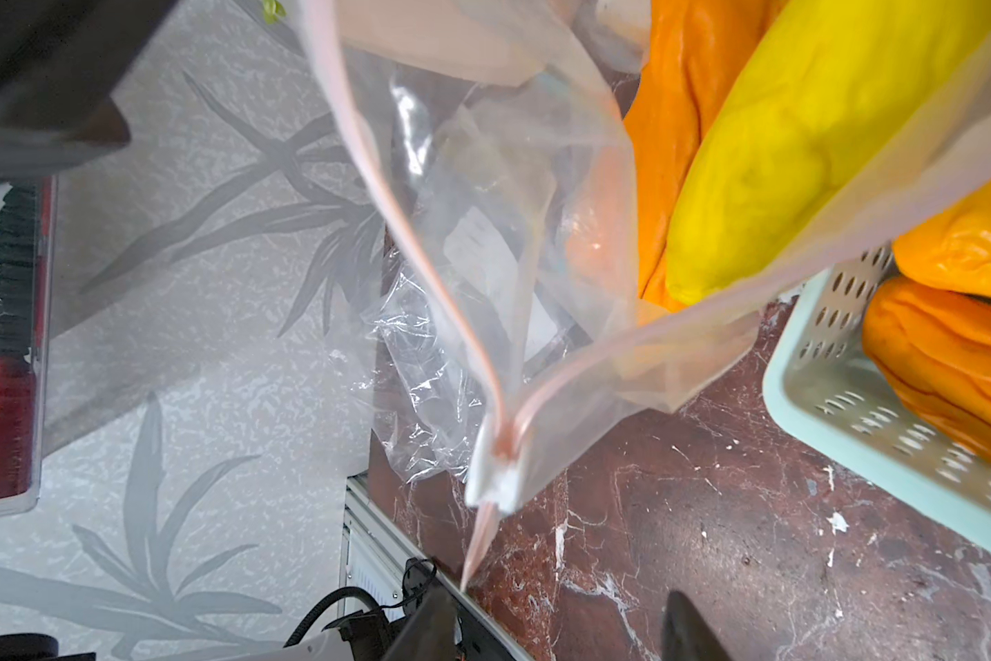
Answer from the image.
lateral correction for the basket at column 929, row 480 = right
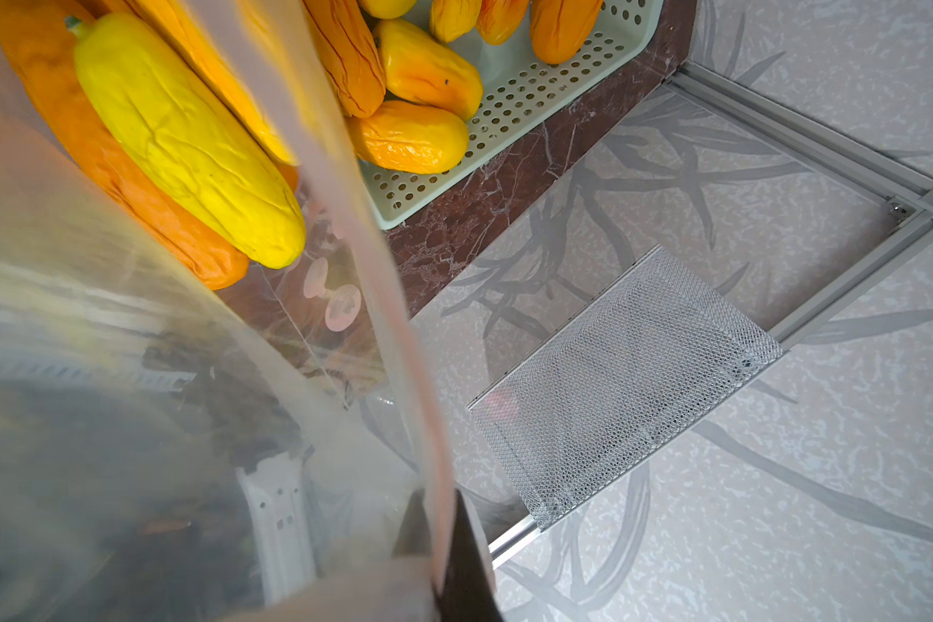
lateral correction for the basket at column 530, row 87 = right
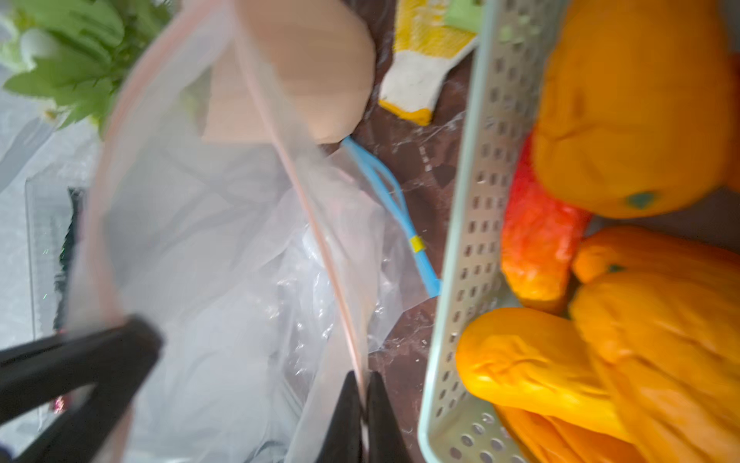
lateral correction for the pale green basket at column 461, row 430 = right
